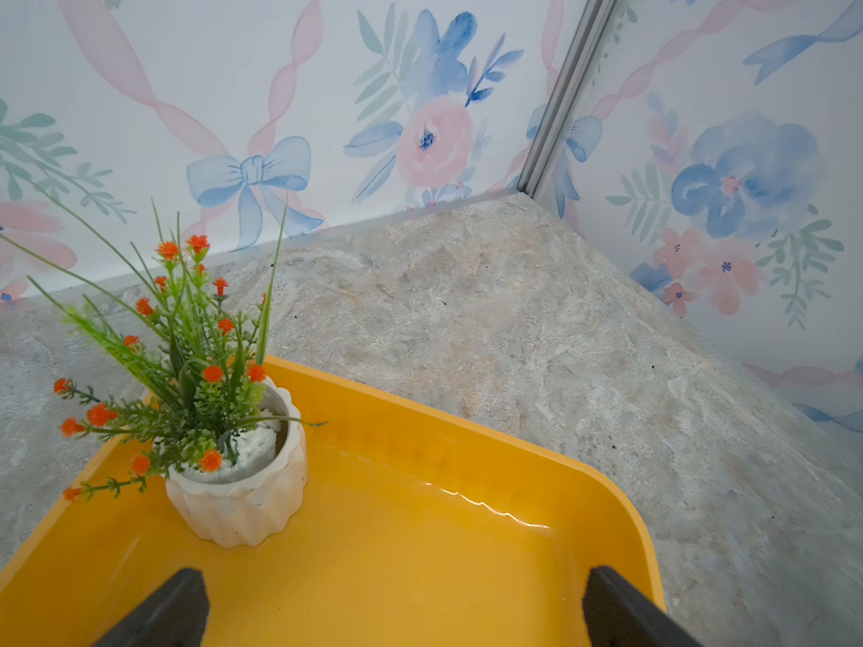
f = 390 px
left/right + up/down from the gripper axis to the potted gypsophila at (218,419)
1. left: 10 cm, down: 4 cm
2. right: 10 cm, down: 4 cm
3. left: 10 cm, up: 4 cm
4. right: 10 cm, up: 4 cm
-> 1
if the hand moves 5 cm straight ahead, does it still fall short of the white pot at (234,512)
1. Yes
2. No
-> 1
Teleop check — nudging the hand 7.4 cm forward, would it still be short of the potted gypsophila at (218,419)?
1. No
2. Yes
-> 2
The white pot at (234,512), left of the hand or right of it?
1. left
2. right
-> 1
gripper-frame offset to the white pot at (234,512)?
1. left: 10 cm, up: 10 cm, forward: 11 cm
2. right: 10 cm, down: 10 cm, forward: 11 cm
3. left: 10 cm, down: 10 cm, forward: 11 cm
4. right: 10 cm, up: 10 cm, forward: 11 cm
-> 3
